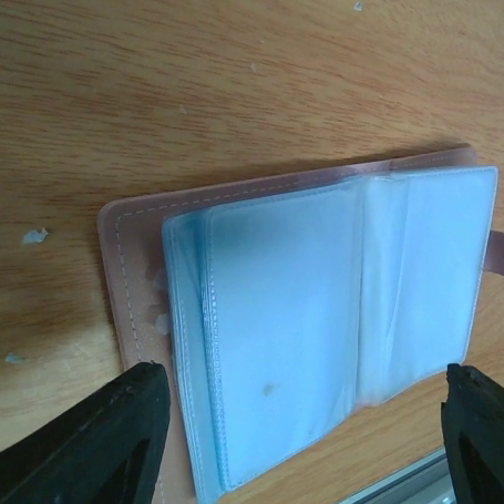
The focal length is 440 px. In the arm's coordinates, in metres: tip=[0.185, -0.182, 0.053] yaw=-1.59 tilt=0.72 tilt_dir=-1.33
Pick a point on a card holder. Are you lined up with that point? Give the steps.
Card holder: at (324, 298)
Where the gripper would land if it went straight down: (225, 328)
Offset right in the picture: about 0.036 m
Offset up in the picture: about -0.001 m
Picture right, in the arm's axes = (cos(yaw), sin(yaw)) = (cos(-1.59), sin(-1.59)) = (-0.019, -1.000)
Picture up, in the arm's axes = (-sin(yaw), cos(yaw)) = (1.000, -0.019)
Move = offset right * picture right + offset up * picture up = 0.036 * (-0.019, -1.000) + (-0.001) * (1.000, -0.019) = (-0.002, -0.036) m
Goal = tip + move = (0.185, -0.182) + (-0.002, -0.036) = (0.183, -0.218) m
Distance to move = sqrt((-0.002)^2 + (-0.036)^2) = 0.036 m
Lined up (within 0.02 m)? 0.036 >= 0.02, so no
